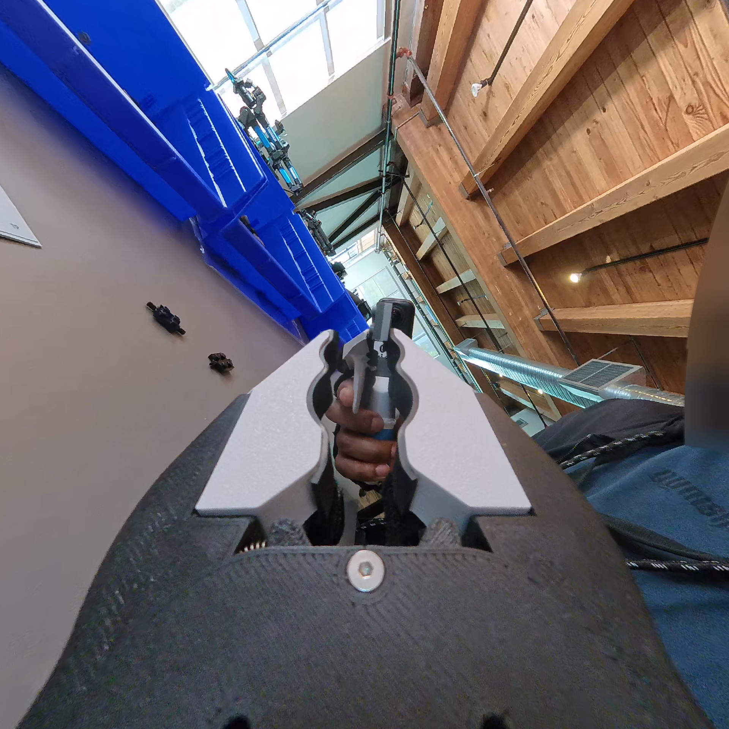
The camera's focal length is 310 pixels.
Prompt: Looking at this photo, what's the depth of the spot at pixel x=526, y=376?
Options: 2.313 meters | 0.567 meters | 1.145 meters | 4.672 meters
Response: 4.672 meters

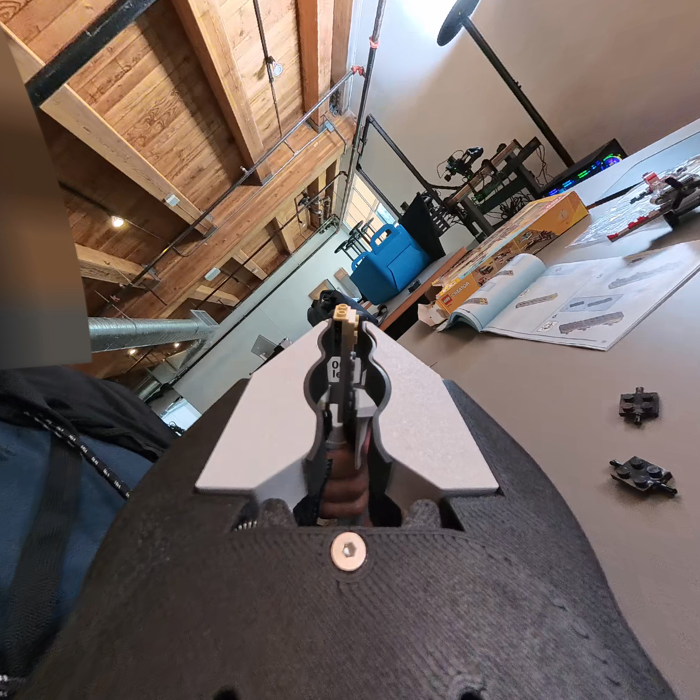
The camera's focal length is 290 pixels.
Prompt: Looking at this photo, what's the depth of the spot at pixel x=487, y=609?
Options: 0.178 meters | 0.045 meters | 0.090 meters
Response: 0.045 meters

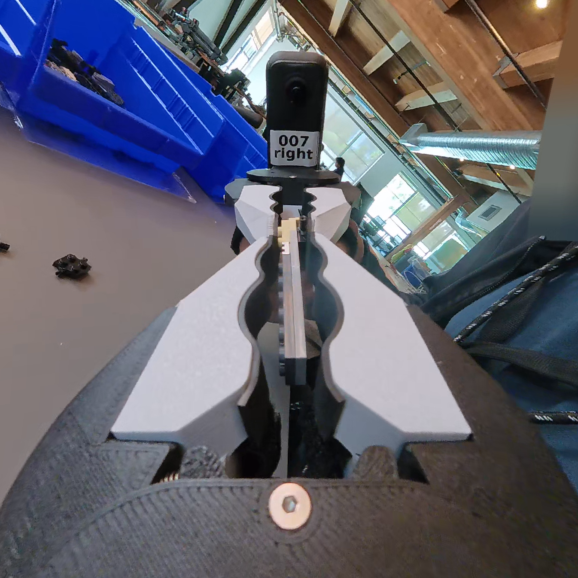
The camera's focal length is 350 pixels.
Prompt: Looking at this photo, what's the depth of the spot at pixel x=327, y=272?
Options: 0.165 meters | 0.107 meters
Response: 0.107 meters

